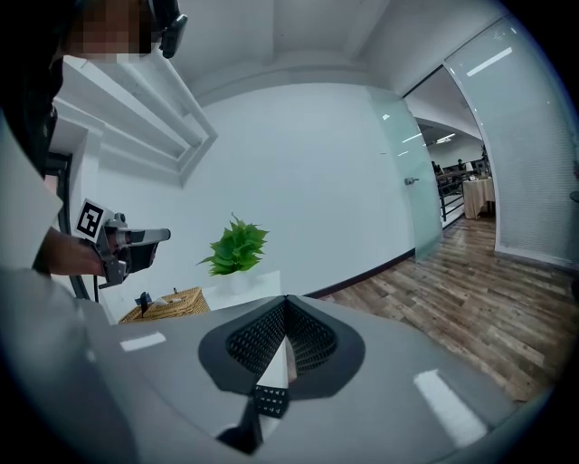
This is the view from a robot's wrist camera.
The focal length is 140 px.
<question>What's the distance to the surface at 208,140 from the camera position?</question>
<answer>Approximately 1.187 meters</answer>
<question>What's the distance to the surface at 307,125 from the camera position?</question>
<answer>Approximately 1.244 meters</answer>
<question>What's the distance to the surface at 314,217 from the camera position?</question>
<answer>Approximately 1.337 meters</answer>
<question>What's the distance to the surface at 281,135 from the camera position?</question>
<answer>Approximately 1.236 meters</answer>
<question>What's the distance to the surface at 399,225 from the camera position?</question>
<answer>Approximately 1.440 meters</answer>
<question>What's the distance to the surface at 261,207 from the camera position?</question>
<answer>Approximately 1.288 meters</answer>
